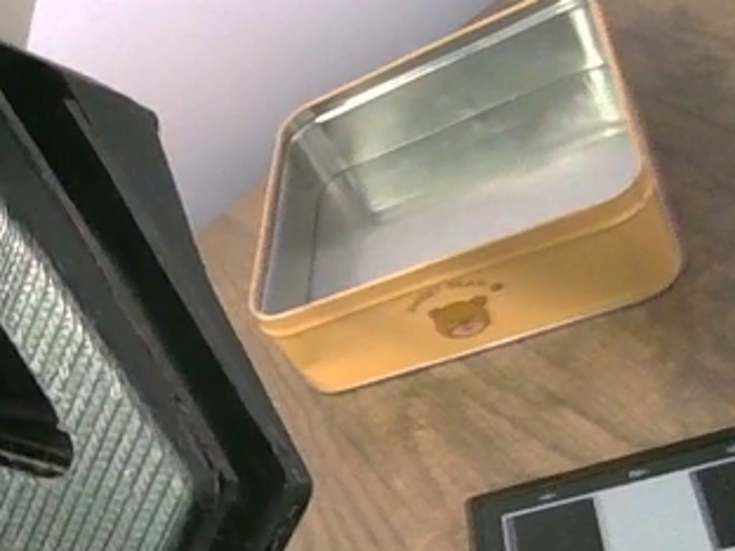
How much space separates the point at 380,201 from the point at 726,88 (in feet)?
0.618

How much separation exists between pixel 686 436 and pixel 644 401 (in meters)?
0.024

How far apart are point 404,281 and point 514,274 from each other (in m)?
0.046

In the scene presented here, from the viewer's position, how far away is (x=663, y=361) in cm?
38.4

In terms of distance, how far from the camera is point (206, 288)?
115 mm

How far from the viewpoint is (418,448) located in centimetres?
40.7

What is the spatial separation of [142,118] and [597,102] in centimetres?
41.8

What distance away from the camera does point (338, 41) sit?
0.695 metres

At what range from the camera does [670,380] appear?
14.80 inches

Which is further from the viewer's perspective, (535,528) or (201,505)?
(535,528)

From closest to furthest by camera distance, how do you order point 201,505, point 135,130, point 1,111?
point 201,505
point 1,111
point 135,130

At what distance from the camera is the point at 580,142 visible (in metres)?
0.516

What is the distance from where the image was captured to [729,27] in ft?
1.711

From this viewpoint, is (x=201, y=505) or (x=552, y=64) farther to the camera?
(x=552, y=64)

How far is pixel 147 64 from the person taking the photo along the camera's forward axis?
2.095ft

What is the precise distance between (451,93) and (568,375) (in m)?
0.214

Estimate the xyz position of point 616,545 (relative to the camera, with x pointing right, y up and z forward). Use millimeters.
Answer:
(82, -91, 317)

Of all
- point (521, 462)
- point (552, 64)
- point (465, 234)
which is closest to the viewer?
point (521, 462)

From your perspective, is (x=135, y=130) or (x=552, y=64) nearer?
(x=135, y=130)

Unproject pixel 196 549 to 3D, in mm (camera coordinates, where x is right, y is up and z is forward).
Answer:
(-17, -27, 87)

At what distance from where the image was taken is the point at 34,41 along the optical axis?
0.596 m

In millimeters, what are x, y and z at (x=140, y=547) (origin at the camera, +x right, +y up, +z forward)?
(-22, -27, 86)

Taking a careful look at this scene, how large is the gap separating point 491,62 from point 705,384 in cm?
24.2
